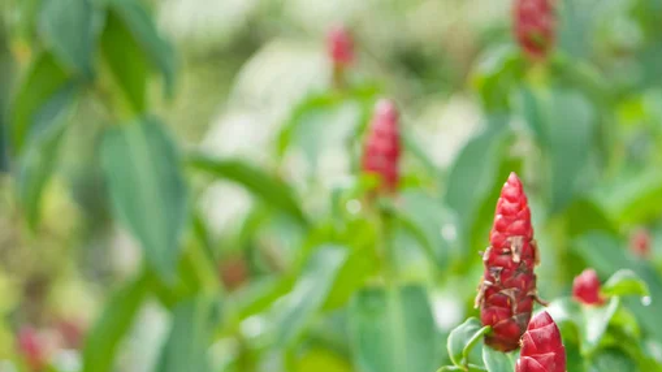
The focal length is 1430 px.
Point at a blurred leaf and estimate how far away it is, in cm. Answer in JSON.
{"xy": [147, 187], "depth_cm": 118.5}
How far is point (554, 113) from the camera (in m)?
1.141
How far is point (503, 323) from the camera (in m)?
0.757
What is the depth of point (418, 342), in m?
1.018
